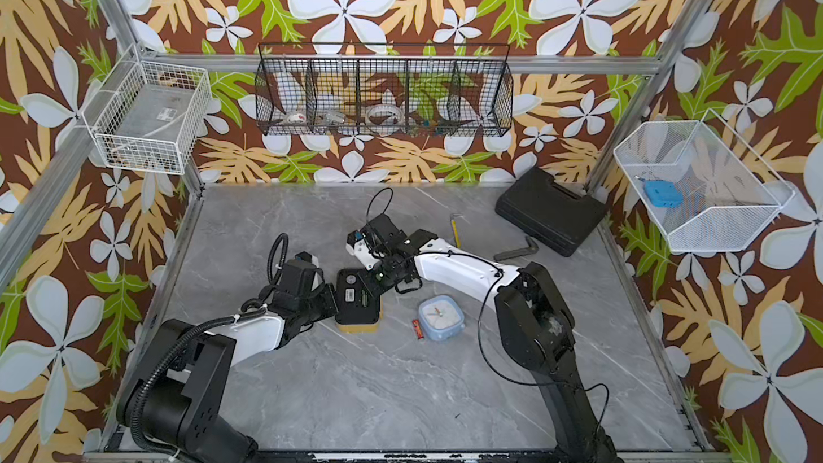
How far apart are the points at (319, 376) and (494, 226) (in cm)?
62.3
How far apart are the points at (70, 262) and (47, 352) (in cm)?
15.5
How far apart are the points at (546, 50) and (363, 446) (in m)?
0.93
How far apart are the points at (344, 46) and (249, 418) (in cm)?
82.0
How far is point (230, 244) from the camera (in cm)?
109.8
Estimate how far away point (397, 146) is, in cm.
116.3
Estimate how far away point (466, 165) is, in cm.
121.4
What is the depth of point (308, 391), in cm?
86.3
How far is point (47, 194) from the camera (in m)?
0.65
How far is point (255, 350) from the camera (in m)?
0.61
